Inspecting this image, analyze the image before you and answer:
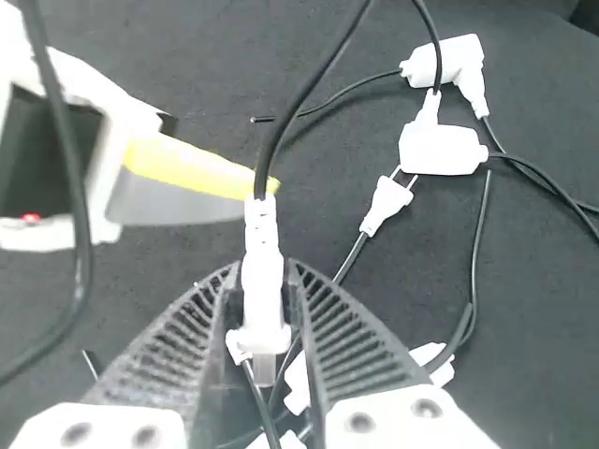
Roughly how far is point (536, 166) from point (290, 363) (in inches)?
8.38

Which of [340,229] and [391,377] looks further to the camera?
[340,229]

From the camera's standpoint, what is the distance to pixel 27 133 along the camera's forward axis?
0.354 feet

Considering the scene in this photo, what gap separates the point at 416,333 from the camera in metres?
0.240

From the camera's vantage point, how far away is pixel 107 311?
0.789 feet

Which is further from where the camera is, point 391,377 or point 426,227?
point 426,227

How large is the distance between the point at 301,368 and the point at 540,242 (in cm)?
17.1

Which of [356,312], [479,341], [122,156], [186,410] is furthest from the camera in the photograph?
[479,341]

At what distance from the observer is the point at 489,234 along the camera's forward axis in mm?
271

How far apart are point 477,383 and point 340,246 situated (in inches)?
4.15

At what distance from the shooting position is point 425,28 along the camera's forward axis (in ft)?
1.171

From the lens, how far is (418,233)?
26.9cm

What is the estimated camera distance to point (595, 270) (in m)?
0.261

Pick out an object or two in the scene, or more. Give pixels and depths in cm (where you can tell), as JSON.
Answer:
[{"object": "white plug", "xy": [262, 299], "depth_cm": 12.1}, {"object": "black cord", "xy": [282, 131]}]

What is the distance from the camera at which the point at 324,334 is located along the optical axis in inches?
3.90

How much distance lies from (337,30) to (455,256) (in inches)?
8.26

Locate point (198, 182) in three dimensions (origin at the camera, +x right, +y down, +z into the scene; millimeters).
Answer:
(-31, -12, 138)

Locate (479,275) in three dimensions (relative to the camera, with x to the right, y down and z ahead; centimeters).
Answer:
(11.2, 3.4, 25.8)
